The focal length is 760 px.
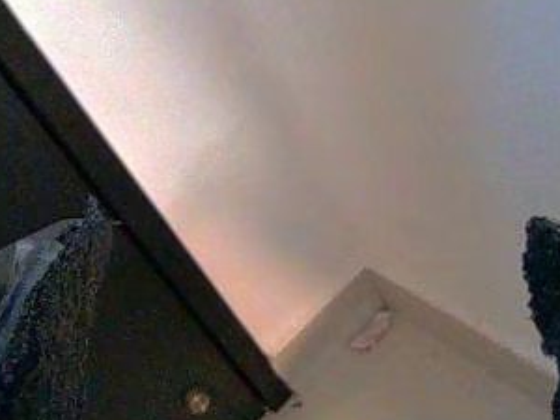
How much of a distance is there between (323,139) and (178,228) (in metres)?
0.239

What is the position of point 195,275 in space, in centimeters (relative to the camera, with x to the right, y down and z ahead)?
(-10.4, 7.8, 92.5)

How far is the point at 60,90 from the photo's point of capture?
0.736 metres

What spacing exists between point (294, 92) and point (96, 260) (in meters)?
0.705

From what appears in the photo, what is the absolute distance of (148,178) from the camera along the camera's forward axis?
893 mm

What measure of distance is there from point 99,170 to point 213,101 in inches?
6.22

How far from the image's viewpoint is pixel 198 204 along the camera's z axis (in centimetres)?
93.7

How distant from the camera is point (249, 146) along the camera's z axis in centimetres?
87.0

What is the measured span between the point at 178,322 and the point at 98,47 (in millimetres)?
351

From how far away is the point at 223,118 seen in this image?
2.862 feet

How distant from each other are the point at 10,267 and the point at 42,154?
708 mm

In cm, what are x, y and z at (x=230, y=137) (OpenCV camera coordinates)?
(-5.9, -8.6, 88.1)

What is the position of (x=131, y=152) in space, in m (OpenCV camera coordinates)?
(-0.173, -0.068, 0.872)

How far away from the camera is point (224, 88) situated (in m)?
0.847

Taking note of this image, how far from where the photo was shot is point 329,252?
0.925 metres

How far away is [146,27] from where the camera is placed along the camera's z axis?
79.3 cm

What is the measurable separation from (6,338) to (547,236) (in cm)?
7.3

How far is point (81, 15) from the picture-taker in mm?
775
